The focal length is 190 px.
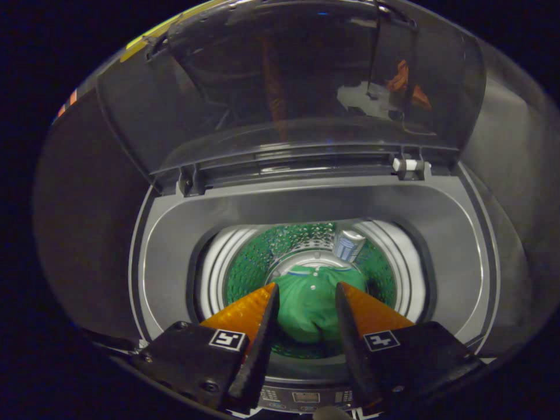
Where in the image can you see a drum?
[383, 275]

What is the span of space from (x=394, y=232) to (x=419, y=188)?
0.198 feet

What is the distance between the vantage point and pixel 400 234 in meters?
0.147

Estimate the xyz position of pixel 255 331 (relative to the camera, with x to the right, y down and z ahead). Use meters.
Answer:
(-0.017, 0.073, 0.079)

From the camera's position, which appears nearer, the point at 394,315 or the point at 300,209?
the point at 394,315

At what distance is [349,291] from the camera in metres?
0.119

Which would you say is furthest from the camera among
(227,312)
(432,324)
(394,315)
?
(227,312)

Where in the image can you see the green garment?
[309, 310]

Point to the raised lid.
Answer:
[307, 87]

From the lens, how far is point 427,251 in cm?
12.3

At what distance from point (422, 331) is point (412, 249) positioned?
0.107 m

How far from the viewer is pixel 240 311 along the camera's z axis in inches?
3.98

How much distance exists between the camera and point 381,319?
0.076m

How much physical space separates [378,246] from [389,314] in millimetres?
86

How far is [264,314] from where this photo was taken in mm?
99

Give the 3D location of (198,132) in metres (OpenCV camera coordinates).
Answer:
(-0.084, -0.086, 0.158)

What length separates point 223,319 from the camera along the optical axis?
90 millimetres

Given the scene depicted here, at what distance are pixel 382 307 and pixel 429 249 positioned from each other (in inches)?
3.16

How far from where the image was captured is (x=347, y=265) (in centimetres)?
18.1

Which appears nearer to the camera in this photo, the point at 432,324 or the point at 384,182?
the point at 432,324
